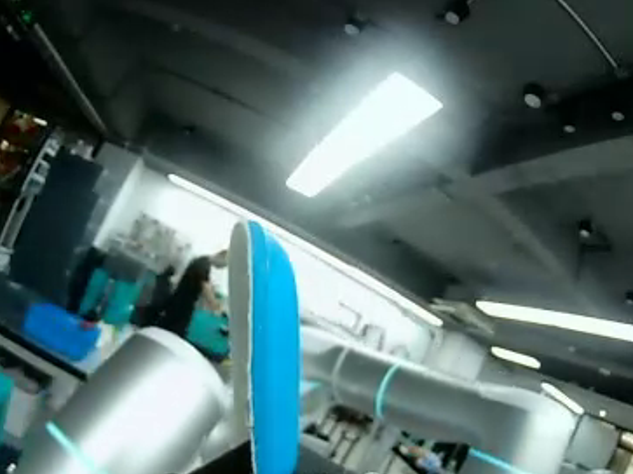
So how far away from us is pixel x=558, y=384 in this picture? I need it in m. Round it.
4.82 m
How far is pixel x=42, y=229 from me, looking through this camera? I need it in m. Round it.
1.58 m
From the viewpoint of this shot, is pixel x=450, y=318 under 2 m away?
no
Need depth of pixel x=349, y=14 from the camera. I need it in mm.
2174 mm
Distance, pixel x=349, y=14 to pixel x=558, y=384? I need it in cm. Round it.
595 cm
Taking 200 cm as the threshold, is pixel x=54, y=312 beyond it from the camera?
no
